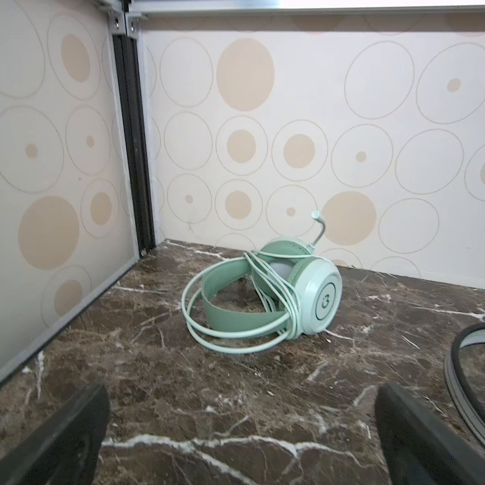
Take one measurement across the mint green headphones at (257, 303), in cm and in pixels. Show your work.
Real size ≈ 21.4 cm
Endpoints: (193, 337), (333, 263)
Size in pixels = √((333 - 193)² + (337 - 263)²) = 158 px
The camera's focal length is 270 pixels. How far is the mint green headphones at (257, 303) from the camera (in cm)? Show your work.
Depth = focal length · real size / size in pixels = 270 · 21.4 / 158 = 36.6 cm
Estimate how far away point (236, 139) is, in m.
0.53
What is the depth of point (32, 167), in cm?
37.3
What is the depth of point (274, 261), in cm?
41.4
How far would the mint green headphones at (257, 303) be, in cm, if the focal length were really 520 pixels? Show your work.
Depth = focal length · real size / size in pixels = 520 · 21.4 / 158 = 70.4 cm
